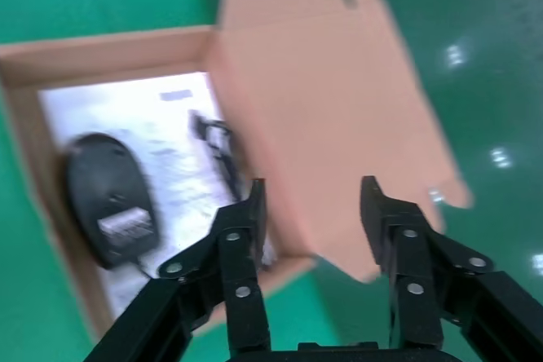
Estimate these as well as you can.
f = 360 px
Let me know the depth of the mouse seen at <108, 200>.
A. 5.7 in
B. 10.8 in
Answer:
B.
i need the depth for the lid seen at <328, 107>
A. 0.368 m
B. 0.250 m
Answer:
A.
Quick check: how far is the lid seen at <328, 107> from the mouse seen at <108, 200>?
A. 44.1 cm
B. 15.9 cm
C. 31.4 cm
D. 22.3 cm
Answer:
D.
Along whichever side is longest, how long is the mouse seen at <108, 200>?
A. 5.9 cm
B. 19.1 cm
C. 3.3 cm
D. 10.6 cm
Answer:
D.
